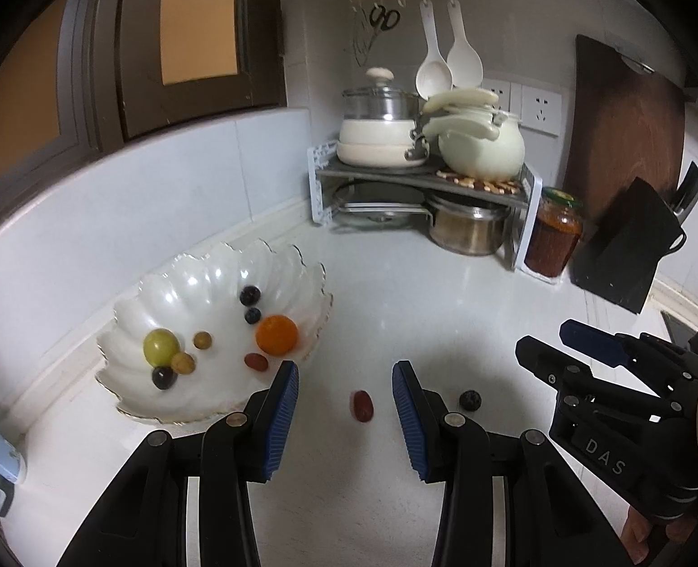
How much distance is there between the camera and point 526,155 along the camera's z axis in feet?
1.429

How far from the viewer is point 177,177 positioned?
1.094ft

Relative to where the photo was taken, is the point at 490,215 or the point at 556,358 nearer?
the point at 556,358

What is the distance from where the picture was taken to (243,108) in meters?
0.439

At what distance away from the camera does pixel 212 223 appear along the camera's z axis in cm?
41.7

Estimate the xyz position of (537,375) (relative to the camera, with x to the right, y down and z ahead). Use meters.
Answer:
(0.102, 0.048, 0.119)

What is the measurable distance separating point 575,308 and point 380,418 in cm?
36.5

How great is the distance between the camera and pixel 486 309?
0.347m

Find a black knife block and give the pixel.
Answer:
[628,252]

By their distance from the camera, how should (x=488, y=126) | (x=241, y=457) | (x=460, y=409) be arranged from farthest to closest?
(x=488, y=126), (x=460, y=409), (x=241, y=457)

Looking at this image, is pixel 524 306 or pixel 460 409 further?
pixel 524 306

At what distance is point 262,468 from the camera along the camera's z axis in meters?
0.060

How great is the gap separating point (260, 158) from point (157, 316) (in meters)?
0.322

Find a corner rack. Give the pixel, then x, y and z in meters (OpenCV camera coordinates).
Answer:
[420,179], at (0.112, -0.165, 0.407)

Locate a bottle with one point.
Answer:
[1,469]

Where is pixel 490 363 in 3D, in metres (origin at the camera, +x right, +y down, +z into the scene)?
(0.160, 0.088, 0.273)

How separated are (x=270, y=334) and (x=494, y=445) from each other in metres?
0.240

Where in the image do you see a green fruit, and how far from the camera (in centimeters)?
(160,347), 25.0 centimeters

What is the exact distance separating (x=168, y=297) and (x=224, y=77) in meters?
0.409

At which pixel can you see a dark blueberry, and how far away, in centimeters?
(470, 400), 22.6 centimeters

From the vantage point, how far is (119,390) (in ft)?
0.608

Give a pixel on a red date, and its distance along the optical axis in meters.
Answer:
(362, 406), 0.230 meters

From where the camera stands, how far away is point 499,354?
0.925 feet
